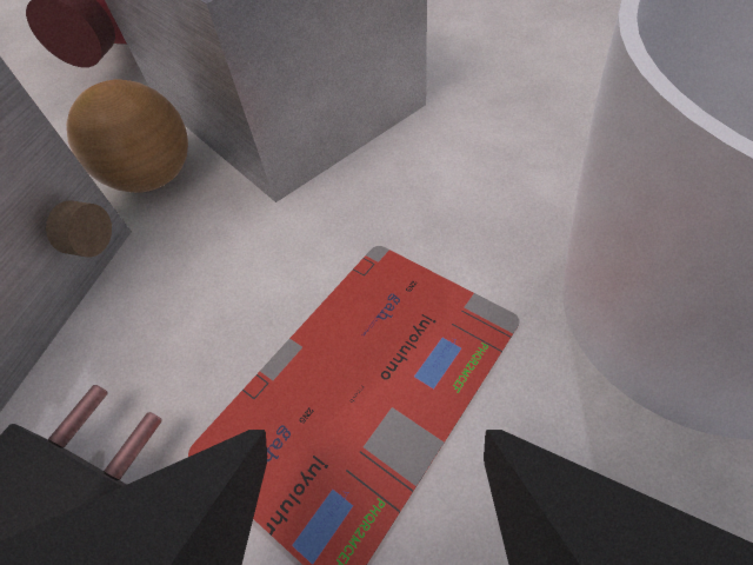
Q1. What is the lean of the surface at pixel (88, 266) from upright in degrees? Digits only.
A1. 0

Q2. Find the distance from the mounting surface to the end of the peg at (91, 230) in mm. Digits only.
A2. 8

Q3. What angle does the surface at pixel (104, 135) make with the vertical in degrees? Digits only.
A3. 39

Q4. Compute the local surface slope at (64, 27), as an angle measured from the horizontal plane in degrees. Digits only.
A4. 90

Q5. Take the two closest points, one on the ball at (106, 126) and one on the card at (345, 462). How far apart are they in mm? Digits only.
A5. 79

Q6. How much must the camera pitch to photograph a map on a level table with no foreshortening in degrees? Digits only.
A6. 36

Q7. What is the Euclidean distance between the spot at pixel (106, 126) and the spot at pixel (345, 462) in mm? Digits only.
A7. 131

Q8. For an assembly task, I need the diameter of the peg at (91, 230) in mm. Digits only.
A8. 17

